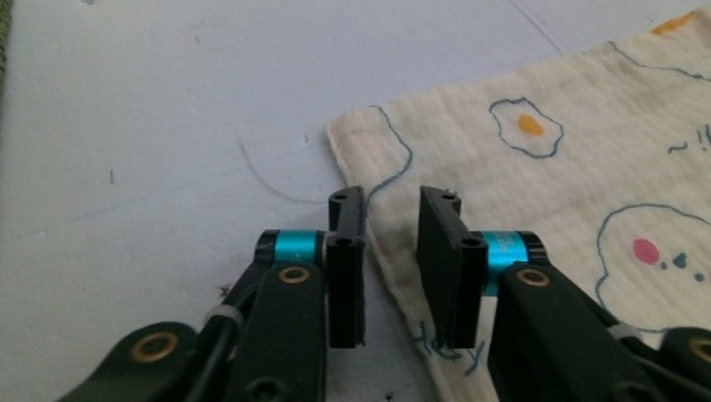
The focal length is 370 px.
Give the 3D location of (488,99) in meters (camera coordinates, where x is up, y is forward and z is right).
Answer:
(0.041, 0.146, 0.054)

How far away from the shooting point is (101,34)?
0.497ft

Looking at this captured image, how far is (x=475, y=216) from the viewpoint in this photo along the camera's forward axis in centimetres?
12.0

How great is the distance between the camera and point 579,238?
0.388 ft

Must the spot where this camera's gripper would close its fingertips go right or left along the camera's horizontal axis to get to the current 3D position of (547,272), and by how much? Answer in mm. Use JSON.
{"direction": "right", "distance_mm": 28}

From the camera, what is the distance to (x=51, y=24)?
0.15 m

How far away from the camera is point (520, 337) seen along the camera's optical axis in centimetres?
6.1

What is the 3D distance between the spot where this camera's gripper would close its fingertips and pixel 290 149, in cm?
4.4

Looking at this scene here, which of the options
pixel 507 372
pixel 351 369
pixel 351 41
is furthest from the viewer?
pixel 351 41

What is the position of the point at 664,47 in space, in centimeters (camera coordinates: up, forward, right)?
(7.3, 17.1, 14.7)

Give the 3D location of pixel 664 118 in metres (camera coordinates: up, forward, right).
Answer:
(0.034, 0.148, 0.127)

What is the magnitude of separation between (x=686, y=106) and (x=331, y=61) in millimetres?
151

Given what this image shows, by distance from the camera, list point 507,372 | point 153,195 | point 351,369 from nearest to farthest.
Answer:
1. point 507,372
2. point 351,369
3. point 153,195

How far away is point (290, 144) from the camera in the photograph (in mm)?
129

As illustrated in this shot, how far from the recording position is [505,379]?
6.9 centimetres

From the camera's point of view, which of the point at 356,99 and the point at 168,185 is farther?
the point at 356,99

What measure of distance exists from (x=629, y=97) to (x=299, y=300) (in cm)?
16.6

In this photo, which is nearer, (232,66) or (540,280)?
(540,280)

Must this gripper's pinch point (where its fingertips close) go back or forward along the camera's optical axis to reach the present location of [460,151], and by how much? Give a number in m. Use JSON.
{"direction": "forward", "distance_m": 0.019}

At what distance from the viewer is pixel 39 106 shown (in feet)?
0.43

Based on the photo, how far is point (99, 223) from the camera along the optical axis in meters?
0.11

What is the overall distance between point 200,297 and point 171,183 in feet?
0.13

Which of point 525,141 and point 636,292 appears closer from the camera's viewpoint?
point 636,292

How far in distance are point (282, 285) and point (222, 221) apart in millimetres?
56

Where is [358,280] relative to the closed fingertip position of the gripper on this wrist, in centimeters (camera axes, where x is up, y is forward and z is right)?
(-0.9, -4.0, -0.9)

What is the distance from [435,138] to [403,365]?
0.08m

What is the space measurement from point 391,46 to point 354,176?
7.0 cm
